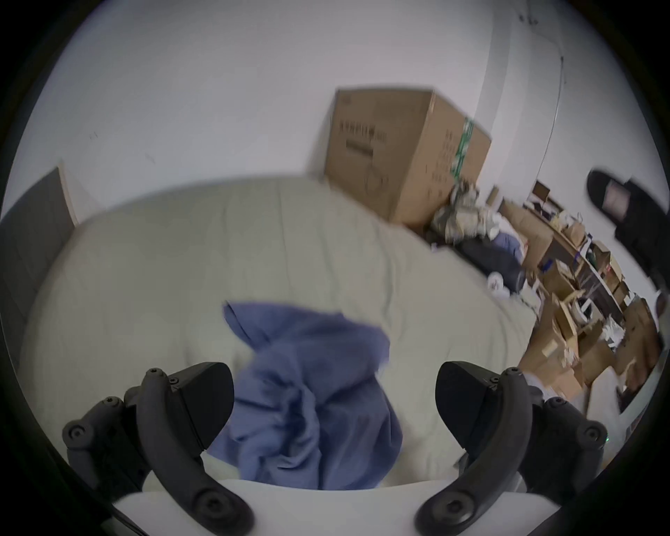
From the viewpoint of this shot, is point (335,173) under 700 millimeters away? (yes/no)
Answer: no
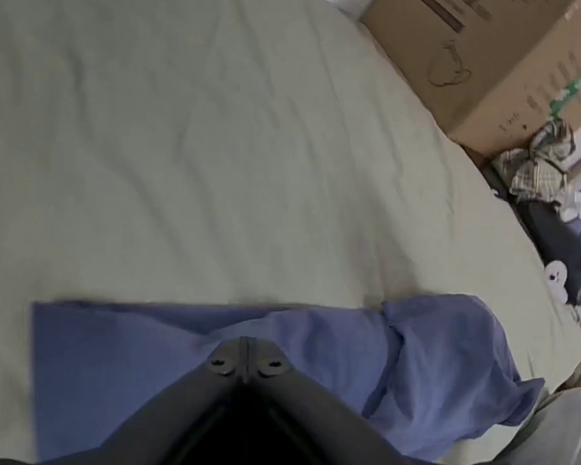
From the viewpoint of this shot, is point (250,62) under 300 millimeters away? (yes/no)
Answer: no
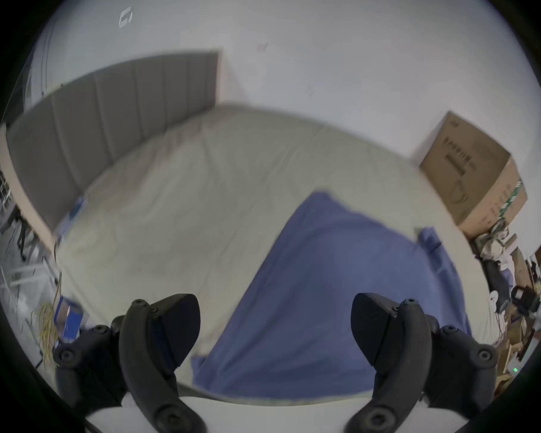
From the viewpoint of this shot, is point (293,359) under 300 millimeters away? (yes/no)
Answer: yes
